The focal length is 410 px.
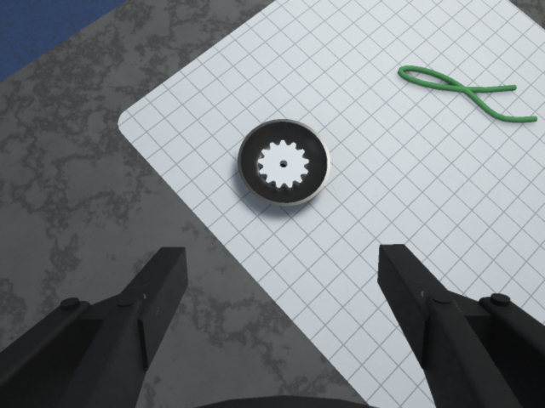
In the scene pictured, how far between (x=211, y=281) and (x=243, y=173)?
0.11 meters

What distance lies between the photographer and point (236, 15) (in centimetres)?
46.0

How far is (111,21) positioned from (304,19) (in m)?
0.21

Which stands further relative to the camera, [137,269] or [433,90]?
[433,90]

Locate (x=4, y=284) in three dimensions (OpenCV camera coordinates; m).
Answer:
(-0.241, 0.073, 0.368)

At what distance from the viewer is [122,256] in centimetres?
38.1

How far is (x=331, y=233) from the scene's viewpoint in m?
0.40

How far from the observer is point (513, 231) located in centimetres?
40.9

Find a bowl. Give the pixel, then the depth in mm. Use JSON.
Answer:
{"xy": [289, 136], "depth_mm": 415}

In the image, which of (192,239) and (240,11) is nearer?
(192,239)

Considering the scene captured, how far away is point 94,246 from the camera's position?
38.1 centimetres

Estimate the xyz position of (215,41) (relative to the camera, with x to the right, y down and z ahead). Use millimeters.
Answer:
(-62, -179, 449)

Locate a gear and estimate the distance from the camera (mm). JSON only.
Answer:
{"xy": [281, 172], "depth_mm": 396}

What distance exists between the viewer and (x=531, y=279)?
15.62 inches

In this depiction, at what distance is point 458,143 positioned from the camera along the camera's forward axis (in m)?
0.43

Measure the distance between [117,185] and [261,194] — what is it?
0.461ft

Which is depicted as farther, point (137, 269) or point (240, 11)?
point (240, 11)

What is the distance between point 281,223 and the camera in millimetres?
397

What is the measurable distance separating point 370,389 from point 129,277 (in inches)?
9.40
